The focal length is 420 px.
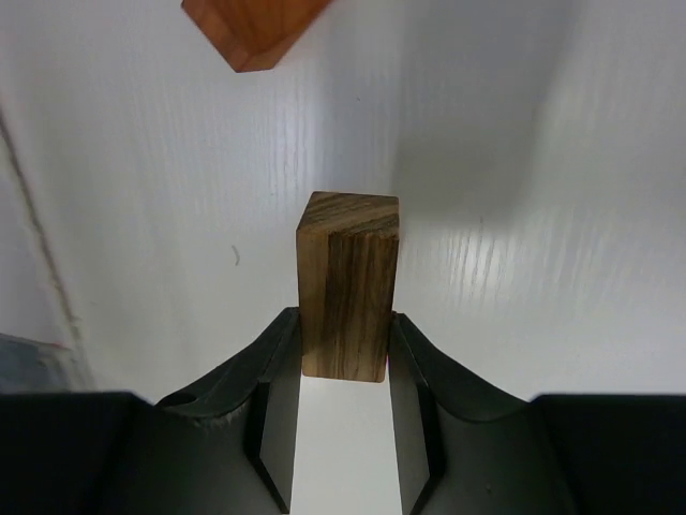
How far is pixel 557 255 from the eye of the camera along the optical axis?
0.175 metres

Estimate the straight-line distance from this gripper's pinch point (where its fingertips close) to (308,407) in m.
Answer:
0.129

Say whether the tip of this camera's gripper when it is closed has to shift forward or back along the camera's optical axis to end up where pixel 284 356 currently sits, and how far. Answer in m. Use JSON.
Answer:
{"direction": "back", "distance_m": 0.046}

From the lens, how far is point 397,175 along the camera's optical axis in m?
0.179

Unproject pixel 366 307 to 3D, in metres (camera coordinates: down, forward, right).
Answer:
(0.014, 0.131, 0.005)

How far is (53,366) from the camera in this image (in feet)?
0.977

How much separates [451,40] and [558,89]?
0.042 meters

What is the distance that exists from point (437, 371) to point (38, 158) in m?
0.251

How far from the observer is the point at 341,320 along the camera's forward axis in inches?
5.32

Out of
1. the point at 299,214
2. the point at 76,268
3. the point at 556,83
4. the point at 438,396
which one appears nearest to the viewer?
the point at 438,396

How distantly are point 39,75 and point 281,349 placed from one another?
0.205 m

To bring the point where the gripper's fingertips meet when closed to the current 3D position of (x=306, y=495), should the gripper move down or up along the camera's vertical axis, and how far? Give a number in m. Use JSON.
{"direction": "down", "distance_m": 0.143}

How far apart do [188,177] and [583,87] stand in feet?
0.575

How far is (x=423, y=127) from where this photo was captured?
0.549ft

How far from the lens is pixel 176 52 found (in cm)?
18.2

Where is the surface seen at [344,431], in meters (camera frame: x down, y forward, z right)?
(0.103, 0.257, -0.004)

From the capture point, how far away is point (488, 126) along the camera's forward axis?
16.1 cm

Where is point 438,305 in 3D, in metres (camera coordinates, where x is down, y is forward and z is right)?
(0.020, 0.201, 0.042)

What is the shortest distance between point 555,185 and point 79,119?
227 mm

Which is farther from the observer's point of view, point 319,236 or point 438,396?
point 319,236

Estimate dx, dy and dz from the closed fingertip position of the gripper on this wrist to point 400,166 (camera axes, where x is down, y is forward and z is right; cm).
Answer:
(-6.2, 2.8, 2.4)

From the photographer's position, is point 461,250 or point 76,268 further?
point 76,268

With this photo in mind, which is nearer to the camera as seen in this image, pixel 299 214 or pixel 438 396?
pixel 438 396

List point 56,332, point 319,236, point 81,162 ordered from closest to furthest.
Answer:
point 319,236 < point 81,162 < point 56,332

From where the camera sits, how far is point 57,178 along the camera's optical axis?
23.3cm

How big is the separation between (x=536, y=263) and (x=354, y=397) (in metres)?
0.127

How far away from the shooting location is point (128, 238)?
0.238 metres
